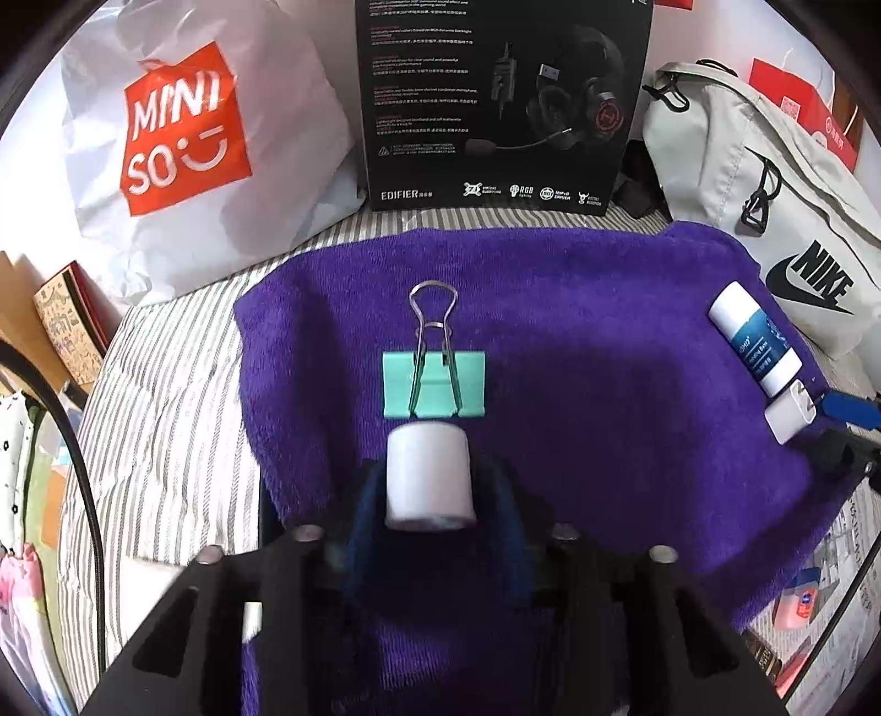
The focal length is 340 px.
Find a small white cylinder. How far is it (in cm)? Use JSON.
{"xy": [430, 477], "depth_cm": 10.0}
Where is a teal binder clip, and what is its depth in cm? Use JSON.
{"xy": [434, 383], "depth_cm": 13.5}
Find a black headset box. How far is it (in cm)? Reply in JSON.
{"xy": [501, 105], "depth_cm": 17.4}
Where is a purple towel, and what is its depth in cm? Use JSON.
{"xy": [578, 386], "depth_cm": 14.9}
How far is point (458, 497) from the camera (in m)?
0.10
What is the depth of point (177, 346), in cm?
17.4
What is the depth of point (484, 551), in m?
0.11
